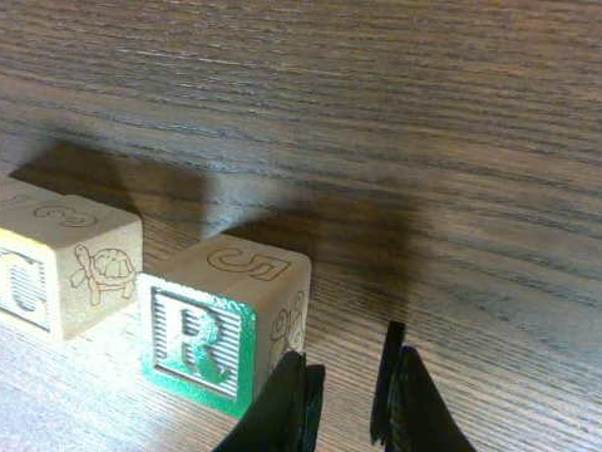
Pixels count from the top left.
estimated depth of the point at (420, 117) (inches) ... 3
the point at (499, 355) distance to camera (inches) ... 4
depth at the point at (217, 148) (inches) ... 4
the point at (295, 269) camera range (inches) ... 4
